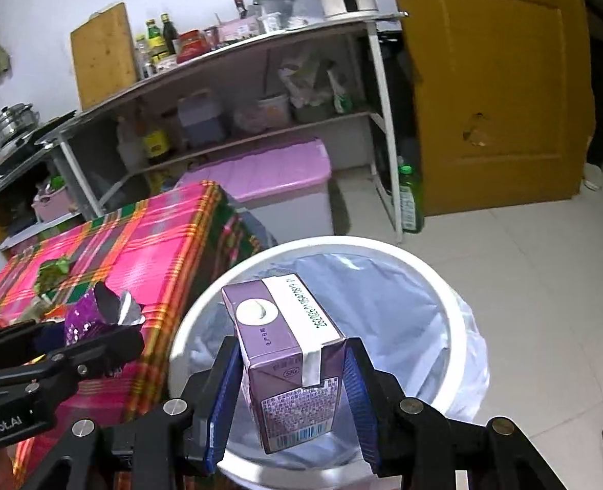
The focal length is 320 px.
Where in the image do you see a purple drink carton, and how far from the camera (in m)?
(287, 360), 0.101 m

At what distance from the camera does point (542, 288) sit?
29.39 inches

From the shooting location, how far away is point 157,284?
0.289 m

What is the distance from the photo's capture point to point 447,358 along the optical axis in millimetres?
200

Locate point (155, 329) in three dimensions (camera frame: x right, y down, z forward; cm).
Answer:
(-12.4, 7.1, 24.2)

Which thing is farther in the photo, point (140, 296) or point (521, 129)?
point (521, 129)

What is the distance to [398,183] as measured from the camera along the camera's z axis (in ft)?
3.003

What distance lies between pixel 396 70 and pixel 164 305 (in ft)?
3.475

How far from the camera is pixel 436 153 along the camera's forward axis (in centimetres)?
96.7

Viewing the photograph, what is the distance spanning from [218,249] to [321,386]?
0.325 m

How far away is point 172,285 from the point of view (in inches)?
11.37

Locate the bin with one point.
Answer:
[456,304]

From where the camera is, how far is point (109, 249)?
0.387 meters

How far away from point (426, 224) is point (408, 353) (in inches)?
36.14

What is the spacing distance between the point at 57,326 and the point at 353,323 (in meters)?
0.292

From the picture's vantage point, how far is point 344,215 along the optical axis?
1254 mm

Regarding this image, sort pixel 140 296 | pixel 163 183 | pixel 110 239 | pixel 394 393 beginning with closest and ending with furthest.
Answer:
pixel 394 393 < pixel 140 296 < pixel 110 239 < pixel 163 183

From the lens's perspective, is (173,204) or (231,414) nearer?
(231,414)

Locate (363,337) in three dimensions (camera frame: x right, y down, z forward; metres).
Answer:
(0.070, 0.103, 0.341)
